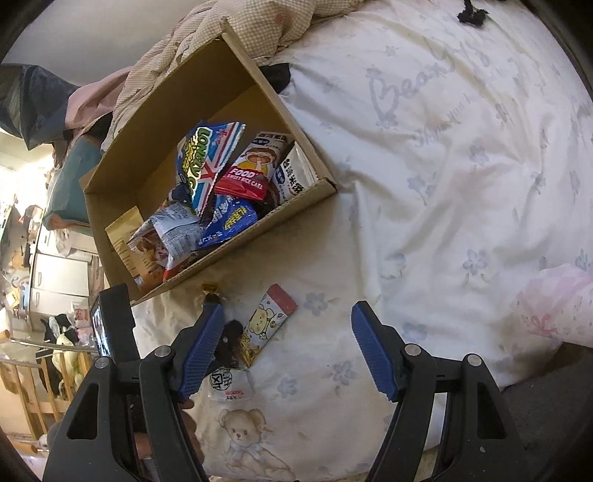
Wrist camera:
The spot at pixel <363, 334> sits 3.7 inches from the camera.
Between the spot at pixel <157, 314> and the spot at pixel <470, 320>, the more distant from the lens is the spot at pixel <157, 314>.
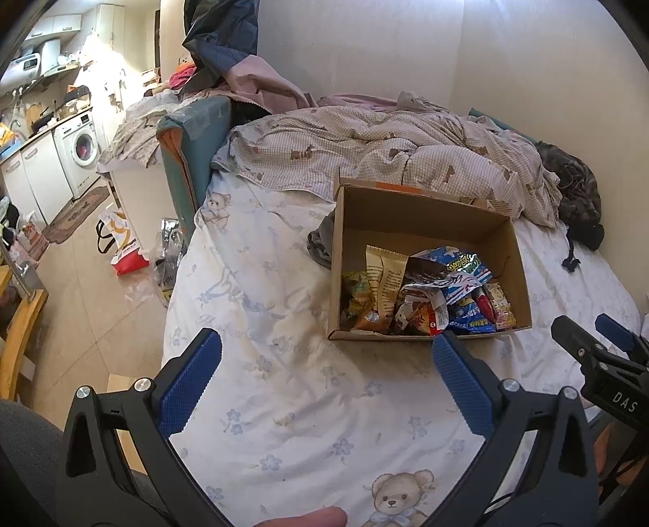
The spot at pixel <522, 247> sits 19.4 inches from the camera.
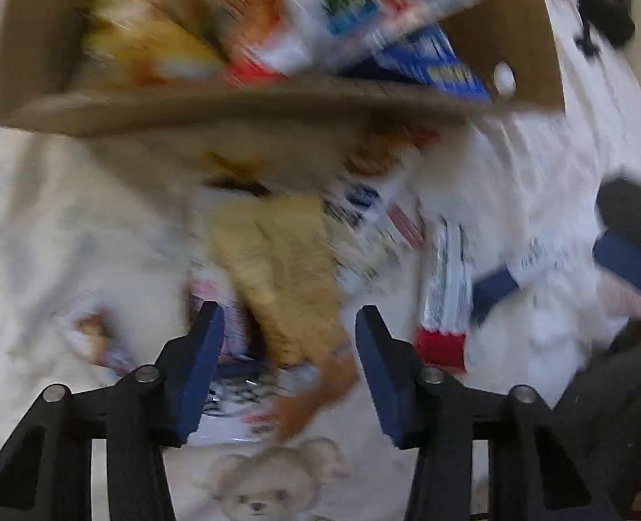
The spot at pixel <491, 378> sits 7.5 inches from the camera.
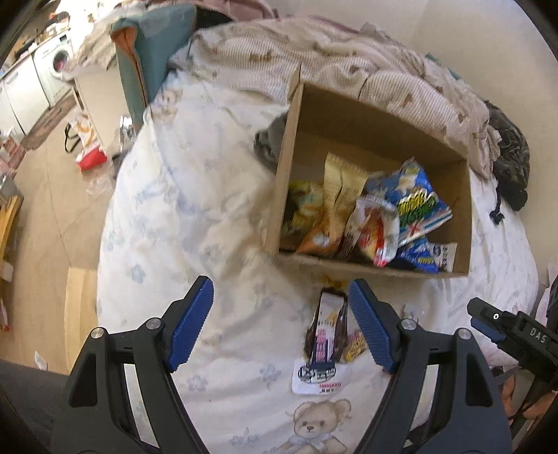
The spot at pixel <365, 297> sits 3.6 inches from the camera.
